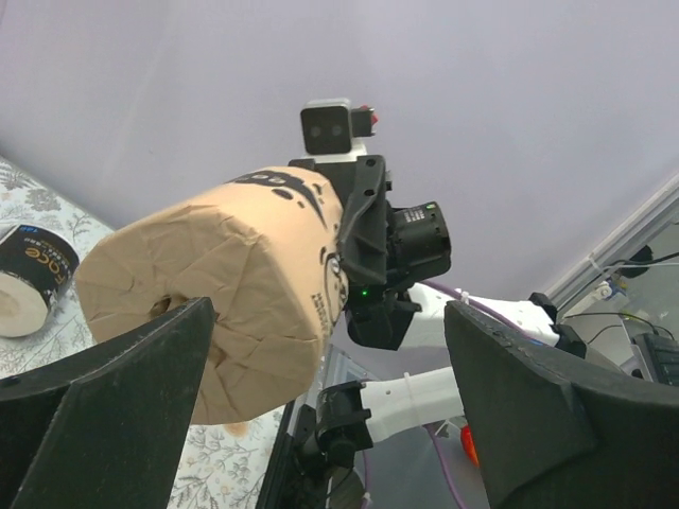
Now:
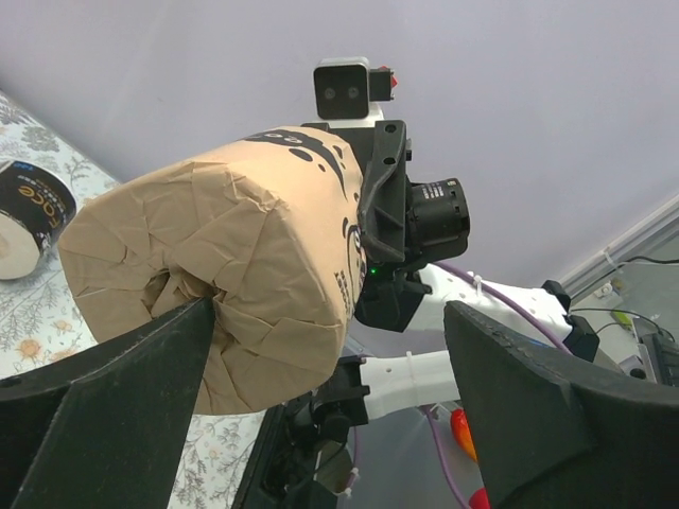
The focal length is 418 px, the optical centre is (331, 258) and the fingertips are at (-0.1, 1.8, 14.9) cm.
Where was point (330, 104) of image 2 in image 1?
[316, 141]
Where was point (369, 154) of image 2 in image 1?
[351, 186]
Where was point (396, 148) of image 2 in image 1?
[375, 181]
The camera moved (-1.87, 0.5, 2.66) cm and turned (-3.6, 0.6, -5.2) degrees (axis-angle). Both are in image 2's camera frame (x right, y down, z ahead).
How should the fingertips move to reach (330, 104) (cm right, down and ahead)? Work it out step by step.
Match in image 1: (316, 141)
Lens distortion: small
Corrected for the turn = (316, 141) rotated by (3.6, -0.6, 5.2) degrees = (323, 111)
Disparity in x = 323 - 330 = -7 px, too small to triangulate
Depth by eye ~ 31.7 cm
Right of the camera = (x - centre x) * depth / focal length = (330 - 331) * 31.7 / 418 = -0.1 cm
Down from the camera = (y - centre y) * depth / focal length = (104 - 258) * 31.7 / 418 = -11.7 cm
Offset = (right, down, depth) - fingertips = (-0.1, -11.7, 31.7) - (-0.1, 1.8, 14.9) = (0.0, -13.5, 16.8) cm
If I closed now, would that point be between the fingertips? no
